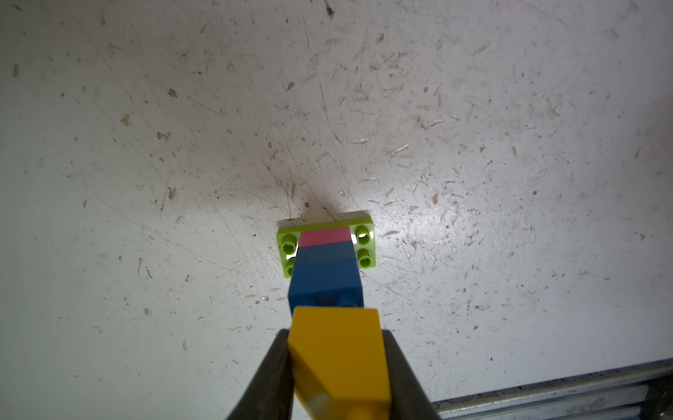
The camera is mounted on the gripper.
How far forward, along the gripper's axis, is the lime plate at (364, 233) from the tips of the jaws (m)? Round it. Digits only.
=> 0.07
How far forward, along the gripper's axis, is the pink brick at (324, 236) from the tips of the jaws (m)? Round it. Digits only.
=> 0.06
How far to the side of the end effector does the lime plate at (364, 233) lie (m)? Round it. Digits only. Count right as positive.
=> 0.02
Operator here: in the gripper camera, should I jog up or down to aim at the pink brick at (324, 236)?
=> up
